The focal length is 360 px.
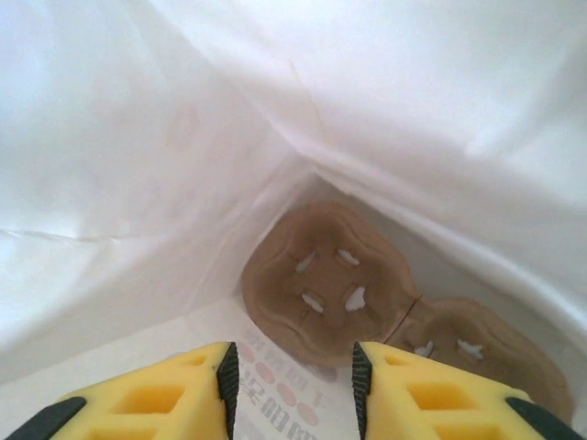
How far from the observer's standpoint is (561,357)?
255 mm

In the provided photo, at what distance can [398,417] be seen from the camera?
6.1cm

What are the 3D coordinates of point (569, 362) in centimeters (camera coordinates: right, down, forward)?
(19.6, 9.9, 25.4)

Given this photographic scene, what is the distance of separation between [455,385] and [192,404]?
0.050m

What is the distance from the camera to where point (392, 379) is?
7.0 centimetres

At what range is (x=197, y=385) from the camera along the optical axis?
0.226 feet

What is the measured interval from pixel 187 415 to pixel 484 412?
50 mm

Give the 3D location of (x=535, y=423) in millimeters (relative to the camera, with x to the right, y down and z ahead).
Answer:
(38, 32, 56)

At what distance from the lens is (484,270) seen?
26.9 centimetres

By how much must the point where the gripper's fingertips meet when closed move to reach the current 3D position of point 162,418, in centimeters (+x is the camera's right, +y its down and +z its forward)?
(-2.2, -0.3, -3.4)

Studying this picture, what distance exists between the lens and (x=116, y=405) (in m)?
0.064

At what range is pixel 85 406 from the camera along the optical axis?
6.2cm

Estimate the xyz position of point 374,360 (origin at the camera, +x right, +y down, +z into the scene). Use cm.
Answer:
(1.8, 3.0, 7.9)

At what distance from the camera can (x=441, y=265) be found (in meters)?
0.278

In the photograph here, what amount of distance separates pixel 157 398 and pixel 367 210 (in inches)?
9.57

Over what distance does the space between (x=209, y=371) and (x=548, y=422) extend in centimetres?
6.1

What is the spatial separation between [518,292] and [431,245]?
6.9 centimetres

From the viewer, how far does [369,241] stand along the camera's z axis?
269 millimetres
